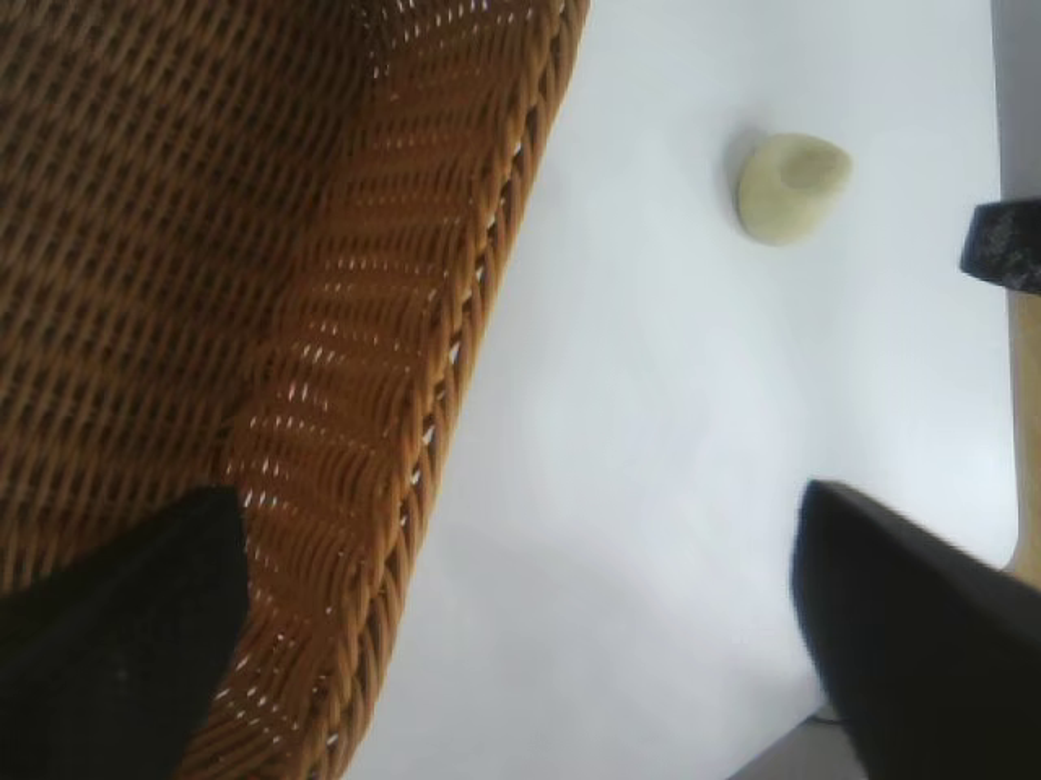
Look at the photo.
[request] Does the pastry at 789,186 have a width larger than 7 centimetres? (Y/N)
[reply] N
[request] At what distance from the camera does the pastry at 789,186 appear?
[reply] 42.5 centimetres, roughly.
